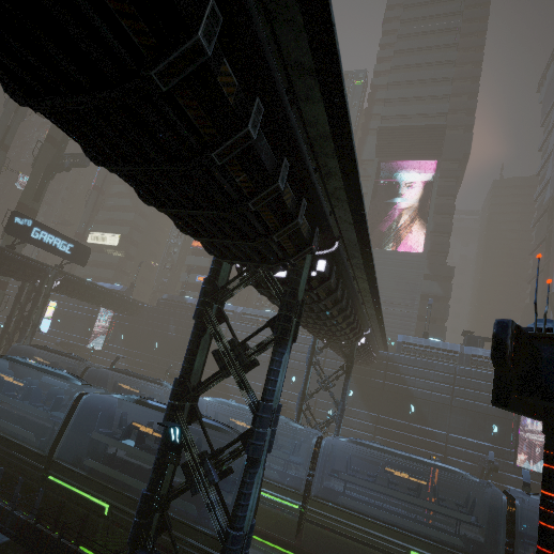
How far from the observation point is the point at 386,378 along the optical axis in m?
32.5

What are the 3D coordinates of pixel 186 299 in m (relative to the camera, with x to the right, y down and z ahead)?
(-11.63, 3.09, 43.81)

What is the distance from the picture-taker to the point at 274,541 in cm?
1650

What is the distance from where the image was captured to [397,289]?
4605 cm

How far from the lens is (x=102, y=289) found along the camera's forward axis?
126ft

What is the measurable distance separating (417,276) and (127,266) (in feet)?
172

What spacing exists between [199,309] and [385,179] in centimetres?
6779

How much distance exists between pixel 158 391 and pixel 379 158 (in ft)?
153

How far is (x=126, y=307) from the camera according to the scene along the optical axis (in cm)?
4219

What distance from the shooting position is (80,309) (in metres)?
48.1

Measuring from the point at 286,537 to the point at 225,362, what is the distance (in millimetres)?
12164

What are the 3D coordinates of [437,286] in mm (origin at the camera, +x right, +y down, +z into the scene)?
(22186, 1409, 47415)

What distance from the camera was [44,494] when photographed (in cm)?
1286

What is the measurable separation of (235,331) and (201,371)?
97.4 feet

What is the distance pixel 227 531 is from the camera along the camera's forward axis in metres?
7.67

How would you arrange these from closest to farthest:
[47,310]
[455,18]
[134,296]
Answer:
[47,310], [455,18], [134,296]

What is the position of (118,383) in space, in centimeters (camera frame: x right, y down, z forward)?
(-1026, 693, 2159)

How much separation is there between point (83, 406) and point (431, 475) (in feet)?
63.8

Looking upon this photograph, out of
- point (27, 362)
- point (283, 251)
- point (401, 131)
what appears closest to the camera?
point (283, 251)

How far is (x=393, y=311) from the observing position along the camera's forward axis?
148ft

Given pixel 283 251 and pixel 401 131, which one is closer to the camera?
pixel 283 251

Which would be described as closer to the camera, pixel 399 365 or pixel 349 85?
pixel 399 365

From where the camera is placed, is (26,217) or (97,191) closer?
(26,217)
